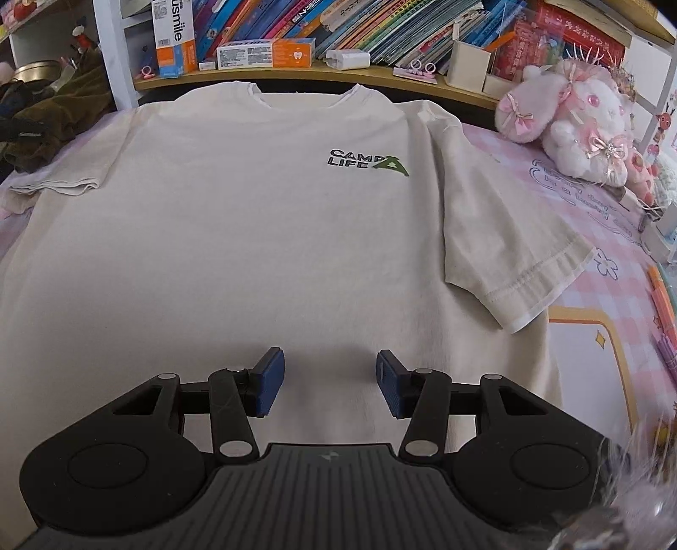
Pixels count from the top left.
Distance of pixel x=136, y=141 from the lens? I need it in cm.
32.2 cm

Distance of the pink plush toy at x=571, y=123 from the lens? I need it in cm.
28.0 cm

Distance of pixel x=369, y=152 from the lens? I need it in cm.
29.6 cm

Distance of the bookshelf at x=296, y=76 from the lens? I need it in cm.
38.7 cm

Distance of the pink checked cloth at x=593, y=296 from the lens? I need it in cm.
20.3 cm

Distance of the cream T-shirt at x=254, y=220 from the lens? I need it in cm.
23.1 cm

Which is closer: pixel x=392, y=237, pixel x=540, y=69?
Pixel x=392, y=237

